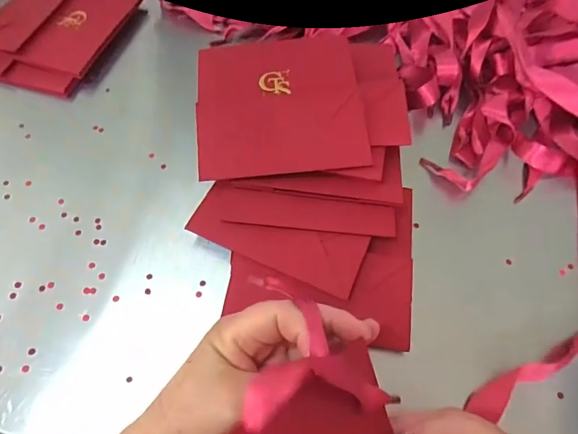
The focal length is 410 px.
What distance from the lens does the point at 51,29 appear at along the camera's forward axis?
0.442 metres

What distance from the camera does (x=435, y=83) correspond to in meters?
0.381

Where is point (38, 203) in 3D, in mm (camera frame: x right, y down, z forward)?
(-222, -12, 360)

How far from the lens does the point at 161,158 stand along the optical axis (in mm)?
385

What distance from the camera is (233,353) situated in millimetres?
221

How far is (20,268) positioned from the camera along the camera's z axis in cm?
33.2

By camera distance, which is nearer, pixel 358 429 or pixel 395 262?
pixel 358 429

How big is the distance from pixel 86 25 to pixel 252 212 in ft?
1.024

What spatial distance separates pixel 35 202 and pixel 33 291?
0.083 m

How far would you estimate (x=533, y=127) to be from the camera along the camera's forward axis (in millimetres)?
400

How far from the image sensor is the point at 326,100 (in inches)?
13.79

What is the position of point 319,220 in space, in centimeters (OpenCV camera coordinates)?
(2.4, 0.2, 32.6)

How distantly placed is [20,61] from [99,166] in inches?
6.50

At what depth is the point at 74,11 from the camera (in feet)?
1.501

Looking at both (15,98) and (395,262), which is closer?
(395,262)

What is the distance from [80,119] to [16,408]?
0.870 feet

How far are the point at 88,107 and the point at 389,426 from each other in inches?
15.73

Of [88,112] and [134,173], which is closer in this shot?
[134,173]

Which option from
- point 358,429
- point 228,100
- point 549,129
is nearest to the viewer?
point 358,429

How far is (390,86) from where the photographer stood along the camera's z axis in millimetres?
359

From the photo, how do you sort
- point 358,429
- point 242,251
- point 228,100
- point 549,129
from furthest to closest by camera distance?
point 549,129
point 228,100
point 242,251
point 358,429

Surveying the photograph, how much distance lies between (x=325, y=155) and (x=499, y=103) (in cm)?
15.9

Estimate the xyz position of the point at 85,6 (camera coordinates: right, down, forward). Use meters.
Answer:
(-0.232, -0.240, 0.463)
